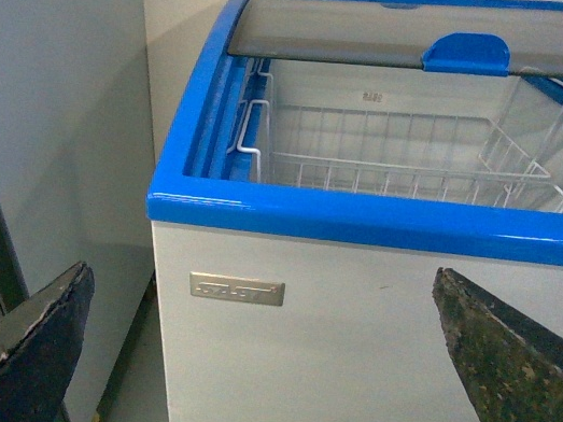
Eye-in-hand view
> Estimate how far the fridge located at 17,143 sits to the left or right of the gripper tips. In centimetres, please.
left: 23.4 cm
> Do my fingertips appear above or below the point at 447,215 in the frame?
below
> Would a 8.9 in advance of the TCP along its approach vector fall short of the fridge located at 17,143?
yes
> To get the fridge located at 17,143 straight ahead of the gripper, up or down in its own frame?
down
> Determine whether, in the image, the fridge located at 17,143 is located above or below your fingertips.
above
